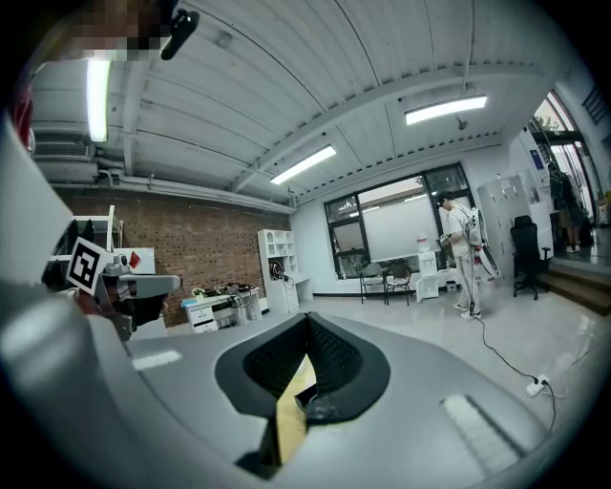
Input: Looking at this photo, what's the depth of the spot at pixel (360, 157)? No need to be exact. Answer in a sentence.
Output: From the lens, the spot at pixel (360, 157) is about 8 ft away.
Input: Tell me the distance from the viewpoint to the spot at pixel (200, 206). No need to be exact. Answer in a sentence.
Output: In this image, the depth of the spot at pixel (200, 206) is roughly 7 ft.
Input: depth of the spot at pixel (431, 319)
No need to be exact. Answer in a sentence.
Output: The distance from the camera to the spot at pixel (431, 319) is 5 ft.
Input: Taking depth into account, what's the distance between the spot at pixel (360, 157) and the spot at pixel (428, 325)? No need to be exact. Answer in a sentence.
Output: Measured in 3D, the distance from the spot at pixel (360, 157) to the spot at pixel (428, 325) is 10 ft.
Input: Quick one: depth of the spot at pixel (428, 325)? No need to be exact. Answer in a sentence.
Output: In this image, the depth of the spot at pixel (428, 325) is roughly 5 ft.
